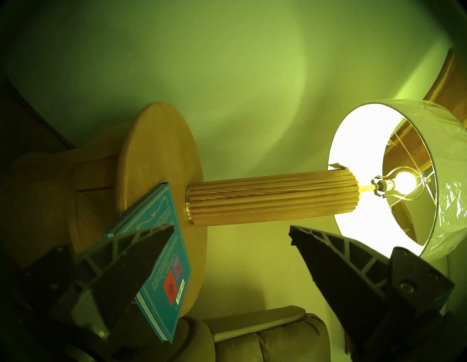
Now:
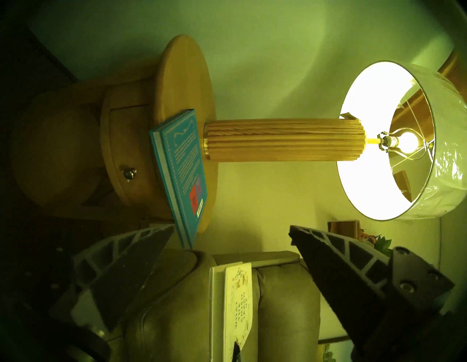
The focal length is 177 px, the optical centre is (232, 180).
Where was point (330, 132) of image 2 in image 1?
[321, 187]
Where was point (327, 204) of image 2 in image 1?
hidden
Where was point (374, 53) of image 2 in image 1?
[357, 93]
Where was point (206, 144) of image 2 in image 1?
[188, 210]
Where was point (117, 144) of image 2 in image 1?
[84, 229]
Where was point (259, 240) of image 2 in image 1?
[261, 295]
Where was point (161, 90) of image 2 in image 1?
[124, 174]
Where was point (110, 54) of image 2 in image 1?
[92, 114]
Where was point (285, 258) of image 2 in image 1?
[289, 317]
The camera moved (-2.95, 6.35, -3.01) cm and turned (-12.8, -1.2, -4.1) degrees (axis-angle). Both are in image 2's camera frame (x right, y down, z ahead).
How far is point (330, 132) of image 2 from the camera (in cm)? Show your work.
Same point in image 1: (321, 187)
Lens distortion: too large to triangulate
Estimated depth ~ 42.9 cm
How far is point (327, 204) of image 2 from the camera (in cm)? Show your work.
Same point in image 1: hidden, so can't triangulate
Estimated depth ~ 123.4 cm
